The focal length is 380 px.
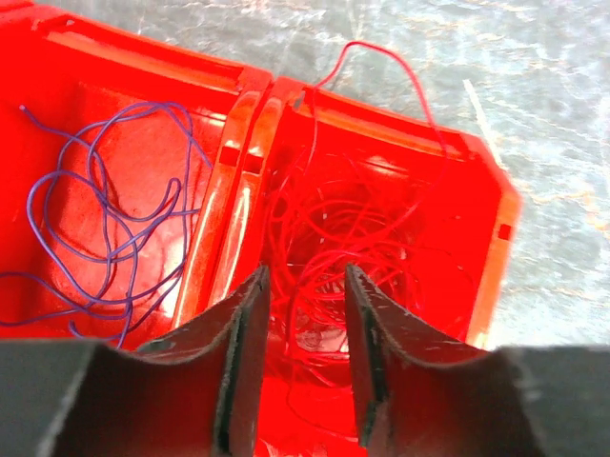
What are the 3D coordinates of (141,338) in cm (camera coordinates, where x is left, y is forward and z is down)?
(10.0, 21.8, 6.4)

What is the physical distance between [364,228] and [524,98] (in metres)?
0.141

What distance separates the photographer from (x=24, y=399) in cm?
3.1

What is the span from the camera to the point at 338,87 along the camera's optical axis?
232 millimetres

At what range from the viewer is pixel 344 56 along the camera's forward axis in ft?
0.761

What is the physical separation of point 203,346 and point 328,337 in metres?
0.162

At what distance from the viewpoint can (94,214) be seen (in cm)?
21.5

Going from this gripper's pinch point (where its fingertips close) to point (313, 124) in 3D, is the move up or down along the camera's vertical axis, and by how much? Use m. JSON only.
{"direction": "up", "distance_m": 0.072}

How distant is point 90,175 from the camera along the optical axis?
0.695 feet

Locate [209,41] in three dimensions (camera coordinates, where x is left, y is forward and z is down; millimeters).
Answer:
(61, 223, -113)

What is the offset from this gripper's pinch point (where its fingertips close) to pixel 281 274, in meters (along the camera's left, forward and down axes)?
(0.015, 0.067, 0.007)

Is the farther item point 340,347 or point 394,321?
point 340,347

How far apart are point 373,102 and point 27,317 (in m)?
0.239

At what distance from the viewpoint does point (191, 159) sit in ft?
0.719

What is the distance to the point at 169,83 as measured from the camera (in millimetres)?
185

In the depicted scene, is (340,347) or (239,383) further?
(340,347)

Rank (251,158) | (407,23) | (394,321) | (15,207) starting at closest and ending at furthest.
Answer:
(394,321)
(251,158)
(15,207)
(407,23)

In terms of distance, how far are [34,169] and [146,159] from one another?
0.055 m

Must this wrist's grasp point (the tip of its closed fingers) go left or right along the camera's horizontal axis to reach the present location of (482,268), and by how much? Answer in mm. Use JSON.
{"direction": "right", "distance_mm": 77}

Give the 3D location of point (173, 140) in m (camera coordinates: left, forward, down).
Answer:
(0.080, 0.218, -0.052)

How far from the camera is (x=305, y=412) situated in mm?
190

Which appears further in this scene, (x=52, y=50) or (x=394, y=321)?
(x=52, y=50)

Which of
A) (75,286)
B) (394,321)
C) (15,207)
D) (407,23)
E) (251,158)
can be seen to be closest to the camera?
(394,321)

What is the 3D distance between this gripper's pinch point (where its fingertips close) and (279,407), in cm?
8.2

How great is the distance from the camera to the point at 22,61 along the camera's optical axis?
0.549ft

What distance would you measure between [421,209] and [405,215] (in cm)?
1.1

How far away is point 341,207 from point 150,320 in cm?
13.2
